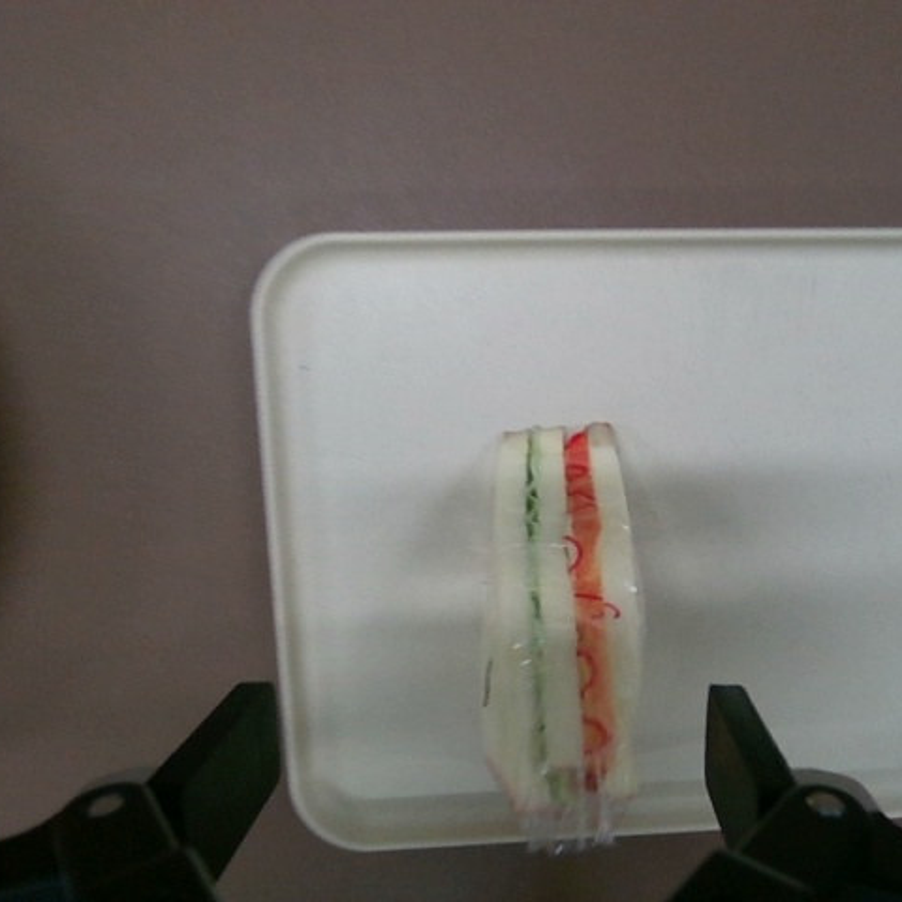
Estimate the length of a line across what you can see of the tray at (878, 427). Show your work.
Real size: about 26.9 cm
Edge pixels: (700, 232), (706, 828)
Size in pixels = sqrt((706 - 700)^2 + (828 - 232)^2) = 596 px
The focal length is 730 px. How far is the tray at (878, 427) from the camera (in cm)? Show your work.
Depth = focal length * real size / size in pixels = 730 * 26.9 / 596 = 32.9 cm
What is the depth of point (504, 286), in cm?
30.2
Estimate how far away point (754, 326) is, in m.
0.31
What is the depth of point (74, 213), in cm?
28.9
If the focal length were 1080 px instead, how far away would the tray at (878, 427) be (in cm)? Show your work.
Depth = focal length * real size / size in pixels = 1080 * 26.9 / 596 = 48.7 cm
